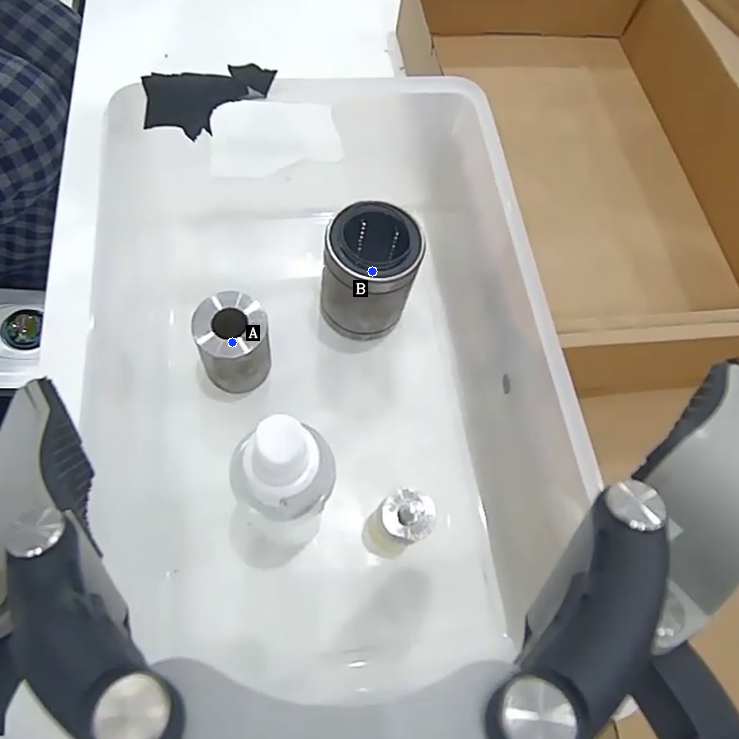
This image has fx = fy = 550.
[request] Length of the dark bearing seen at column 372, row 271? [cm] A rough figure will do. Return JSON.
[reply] {"estimate_cm": 8}
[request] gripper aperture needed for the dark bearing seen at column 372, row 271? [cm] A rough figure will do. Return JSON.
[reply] {"estimate_cm": 5}
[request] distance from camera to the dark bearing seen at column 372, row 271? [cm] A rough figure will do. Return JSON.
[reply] {"estimate_cm": 27}
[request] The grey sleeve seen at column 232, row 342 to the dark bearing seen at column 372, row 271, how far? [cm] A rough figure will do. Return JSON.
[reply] {"estimate_cm": 8}
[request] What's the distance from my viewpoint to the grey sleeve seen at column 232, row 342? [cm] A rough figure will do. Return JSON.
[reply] {"estimate_cm": 27}
